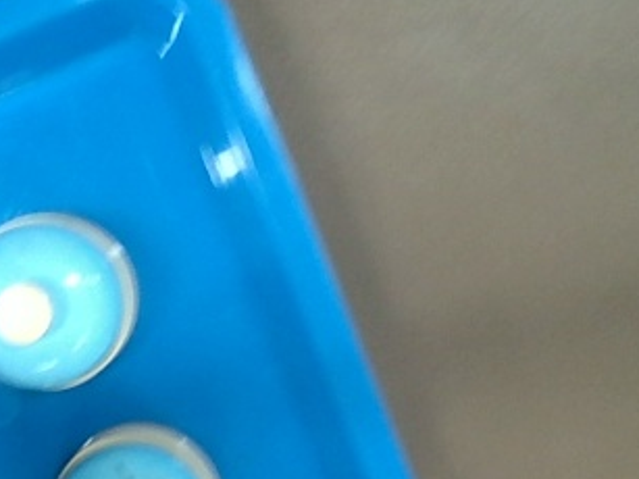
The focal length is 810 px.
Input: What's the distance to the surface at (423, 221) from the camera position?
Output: Approximately 30.8 cm
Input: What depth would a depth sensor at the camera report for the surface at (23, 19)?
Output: Approximately 26.4 cm
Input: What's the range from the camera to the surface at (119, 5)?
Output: Approximately 27.5 cm
